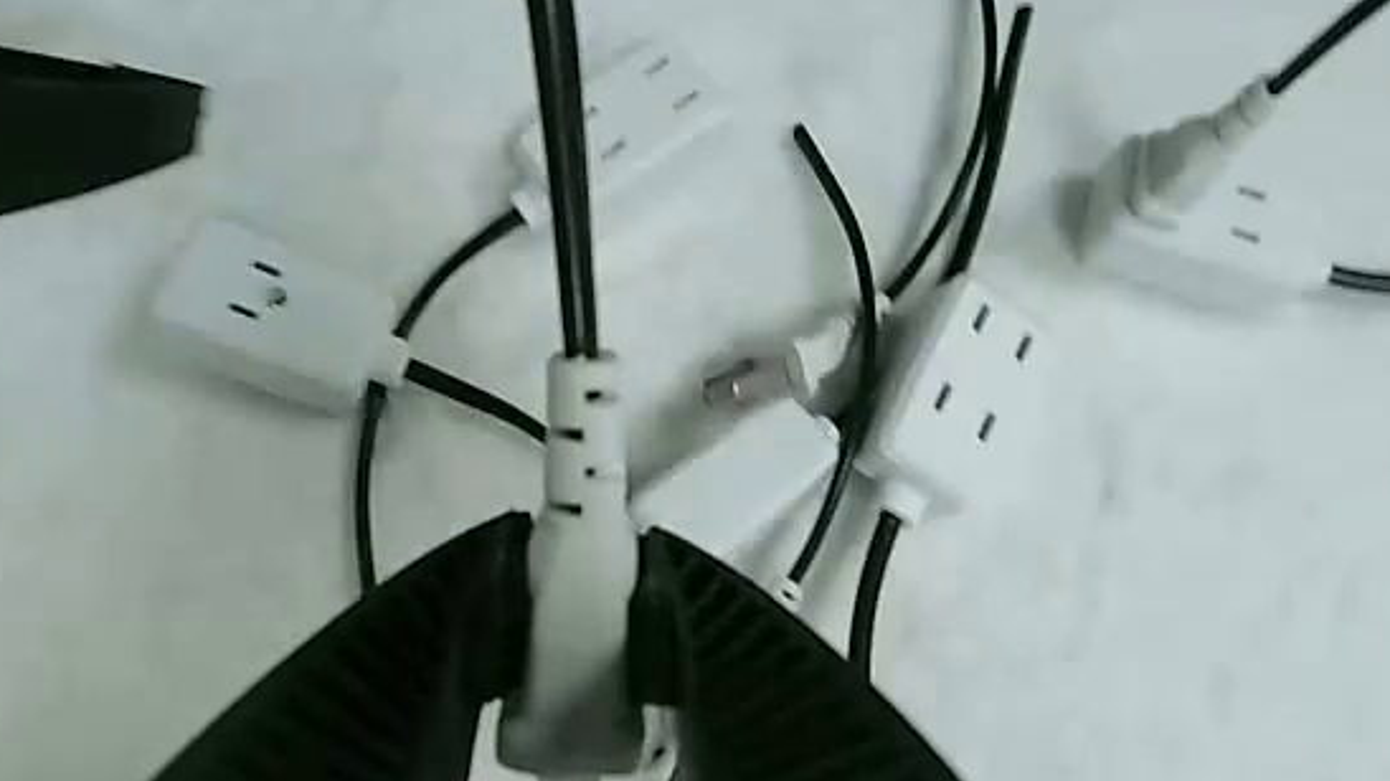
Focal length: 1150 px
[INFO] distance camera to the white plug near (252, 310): 11 inches
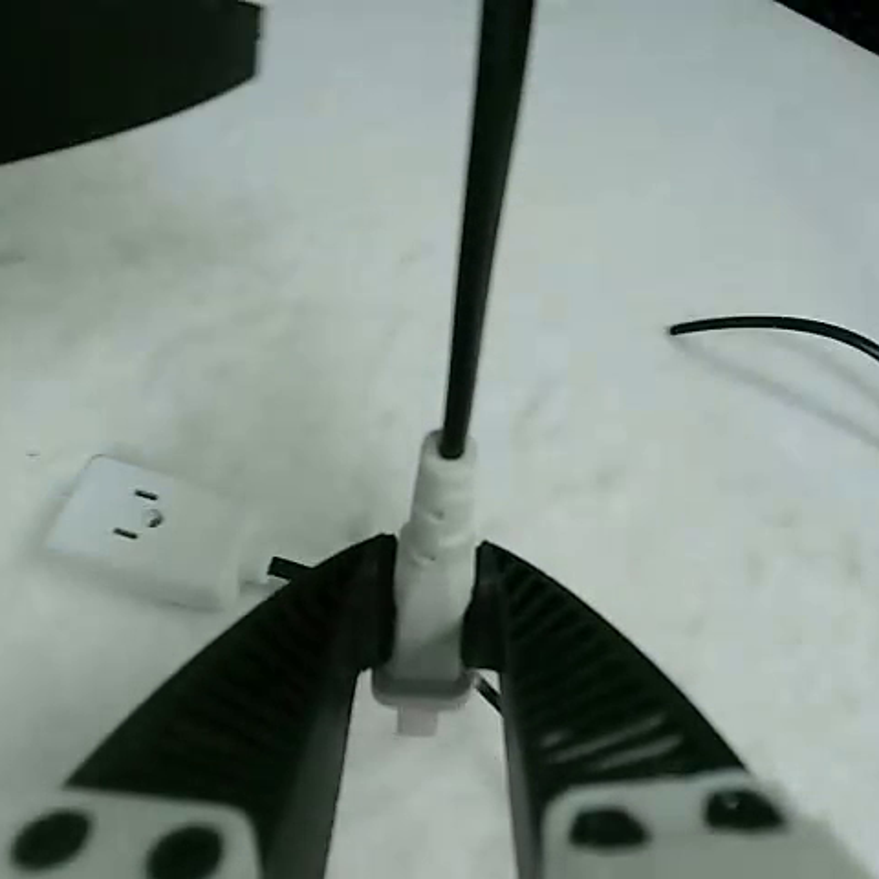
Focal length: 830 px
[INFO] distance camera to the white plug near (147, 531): 9 inches
